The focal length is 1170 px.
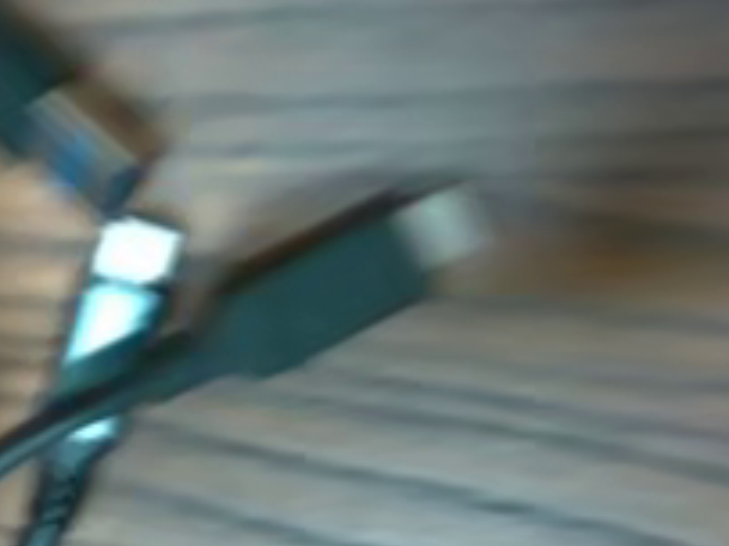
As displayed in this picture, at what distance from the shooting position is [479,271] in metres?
0.136

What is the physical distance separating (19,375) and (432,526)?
0.055m

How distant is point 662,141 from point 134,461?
2.81 inches

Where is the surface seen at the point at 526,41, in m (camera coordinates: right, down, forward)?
(0.015, -0.024, 0.130)

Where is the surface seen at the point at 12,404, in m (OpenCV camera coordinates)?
(-0.046, 0.017, 0.148)

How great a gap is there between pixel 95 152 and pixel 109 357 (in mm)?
26

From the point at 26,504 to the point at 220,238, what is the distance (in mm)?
47

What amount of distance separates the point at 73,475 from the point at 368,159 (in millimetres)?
56

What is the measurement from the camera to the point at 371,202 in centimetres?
13.6

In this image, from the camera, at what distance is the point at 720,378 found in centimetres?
13.5

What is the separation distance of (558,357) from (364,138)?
0.105ft

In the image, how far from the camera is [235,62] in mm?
134

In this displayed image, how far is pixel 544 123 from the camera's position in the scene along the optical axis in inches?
5.16

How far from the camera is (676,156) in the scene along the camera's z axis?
130 millimetres

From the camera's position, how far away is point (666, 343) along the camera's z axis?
0.135 metres

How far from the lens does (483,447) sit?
5.53 inches

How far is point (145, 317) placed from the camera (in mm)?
142

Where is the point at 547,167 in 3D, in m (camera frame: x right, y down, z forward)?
(0.018, -0.011, 0.132)
